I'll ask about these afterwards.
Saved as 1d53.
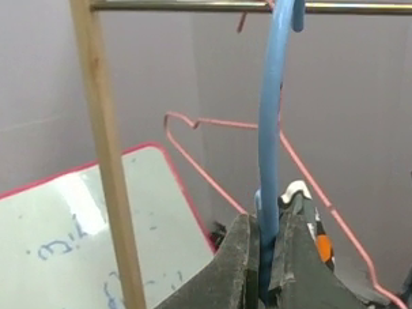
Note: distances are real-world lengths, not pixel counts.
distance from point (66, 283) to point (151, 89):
36.5 centimeters
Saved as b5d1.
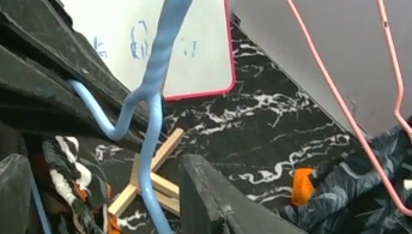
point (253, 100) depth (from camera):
97.4 centimeters
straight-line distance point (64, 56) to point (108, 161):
62.0 centimeters
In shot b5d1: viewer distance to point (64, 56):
18.7 centimeters
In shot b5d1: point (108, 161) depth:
79.2 centimeters
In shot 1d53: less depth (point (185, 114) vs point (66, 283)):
point (66, 283)
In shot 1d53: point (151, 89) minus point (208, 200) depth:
-16.1 centimeters
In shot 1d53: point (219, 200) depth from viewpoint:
120.0 centimeters
